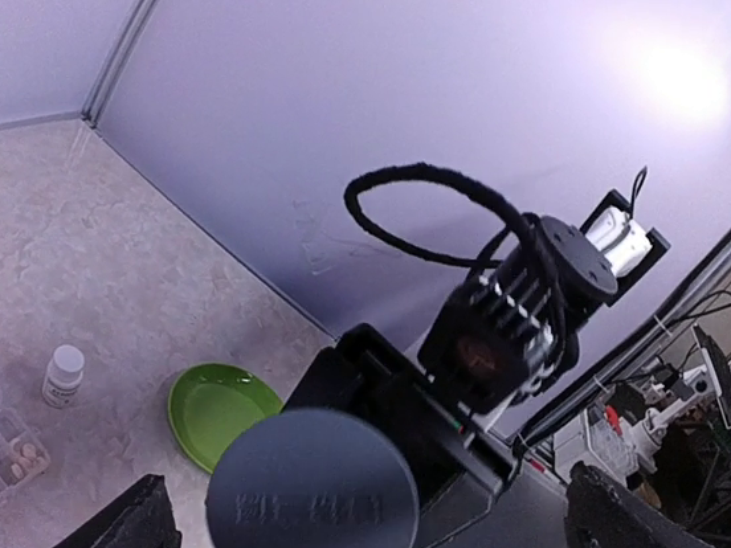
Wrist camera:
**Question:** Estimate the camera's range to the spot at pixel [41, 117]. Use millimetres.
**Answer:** About 643 millimetres.

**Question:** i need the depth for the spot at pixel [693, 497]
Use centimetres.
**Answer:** About 274.4 centimetres.

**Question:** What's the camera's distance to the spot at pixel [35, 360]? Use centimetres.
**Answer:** About 36.8 centimetres.

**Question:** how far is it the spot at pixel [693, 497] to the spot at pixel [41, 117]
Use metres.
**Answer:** About 4.273 metres.

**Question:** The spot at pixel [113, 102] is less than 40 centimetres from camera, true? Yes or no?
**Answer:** No.

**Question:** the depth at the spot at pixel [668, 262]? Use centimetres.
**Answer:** About 63.6 centimetres.

